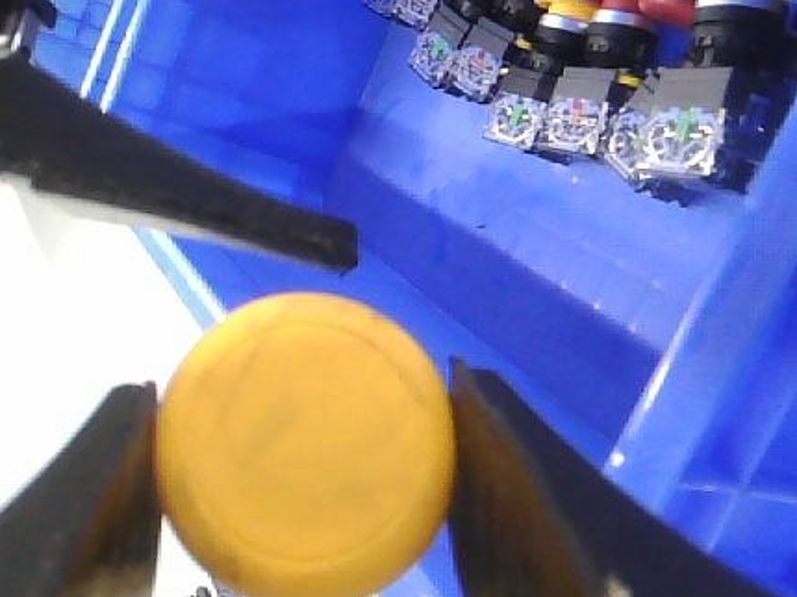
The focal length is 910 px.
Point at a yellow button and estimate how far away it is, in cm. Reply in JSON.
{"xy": [306, 421], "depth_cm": 10.9}
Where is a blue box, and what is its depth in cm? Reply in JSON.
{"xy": [697, 345], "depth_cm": 17.6}
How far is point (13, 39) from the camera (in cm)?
18.4
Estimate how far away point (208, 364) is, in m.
0.113
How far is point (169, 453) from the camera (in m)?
0.106
